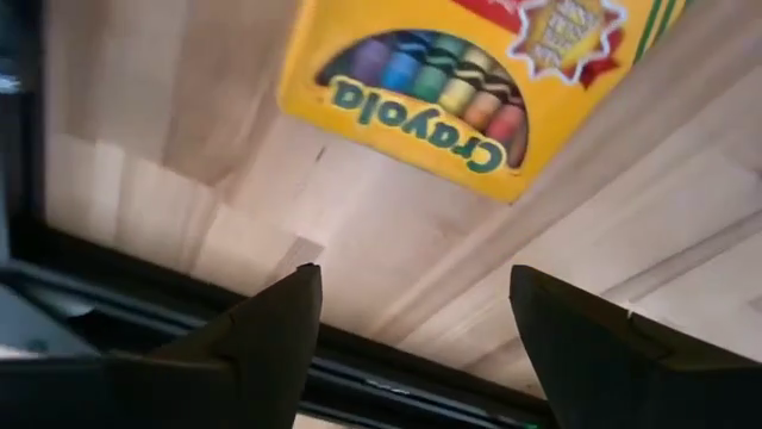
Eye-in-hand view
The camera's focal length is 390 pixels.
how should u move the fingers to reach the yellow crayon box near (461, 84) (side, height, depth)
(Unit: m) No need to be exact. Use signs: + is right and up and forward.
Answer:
0.01, 0.05, 0.00
